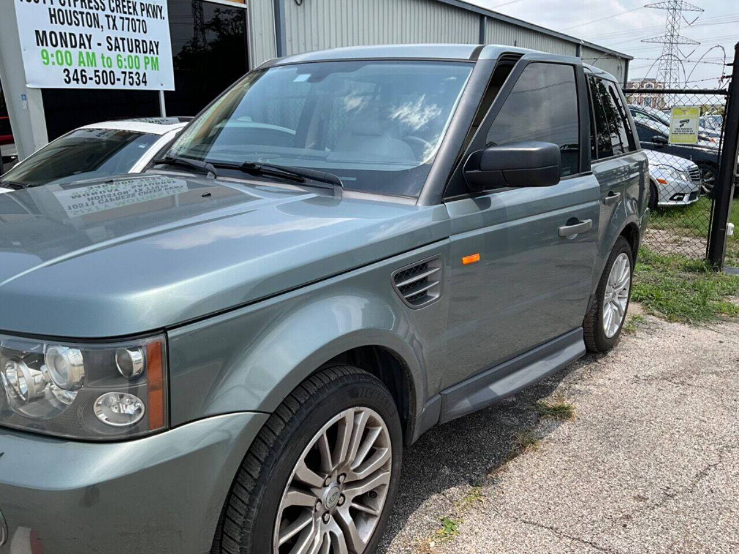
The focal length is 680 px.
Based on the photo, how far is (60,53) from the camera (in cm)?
800

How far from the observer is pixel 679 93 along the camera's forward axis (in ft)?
24.3

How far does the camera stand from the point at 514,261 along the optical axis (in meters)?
3.04

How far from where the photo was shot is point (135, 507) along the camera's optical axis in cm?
165

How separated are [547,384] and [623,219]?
3.75 ft

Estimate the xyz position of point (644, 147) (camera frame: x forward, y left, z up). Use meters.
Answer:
(11.36, -4.59, 2.17)

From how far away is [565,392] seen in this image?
4148mm

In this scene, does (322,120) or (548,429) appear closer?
(322,120)

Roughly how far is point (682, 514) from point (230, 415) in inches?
82.7

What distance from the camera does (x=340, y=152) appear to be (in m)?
2.91

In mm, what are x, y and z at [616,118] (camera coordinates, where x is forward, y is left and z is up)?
(4527, -1648, 1059)

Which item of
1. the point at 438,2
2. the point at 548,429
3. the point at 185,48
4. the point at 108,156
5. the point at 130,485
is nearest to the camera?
the point at 130,485

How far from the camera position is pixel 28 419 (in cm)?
167

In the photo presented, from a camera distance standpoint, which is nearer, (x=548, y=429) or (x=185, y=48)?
(x=548, y=429)

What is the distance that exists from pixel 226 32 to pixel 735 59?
7324 millimetres

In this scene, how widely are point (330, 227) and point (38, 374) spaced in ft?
3.23

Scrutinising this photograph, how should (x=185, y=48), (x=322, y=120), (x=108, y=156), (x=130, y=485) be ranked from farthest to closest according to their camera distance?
1. (x=185, y=48)
2. (x=108, y=156)
3. (x=322, y=120)
4. (x=130, y=485)

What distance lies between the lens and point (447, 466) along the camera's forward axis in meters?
3.22

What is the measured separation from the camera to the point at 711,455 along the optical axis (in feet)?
11.1

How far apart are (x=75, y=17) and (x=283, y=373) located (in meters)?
7.67

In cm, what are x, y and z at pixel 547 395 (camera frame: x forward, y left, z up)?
(410, -107, -72)

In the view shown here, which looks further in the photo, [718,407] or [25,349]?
[718,407]

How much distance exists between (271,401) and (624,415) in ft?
8.60
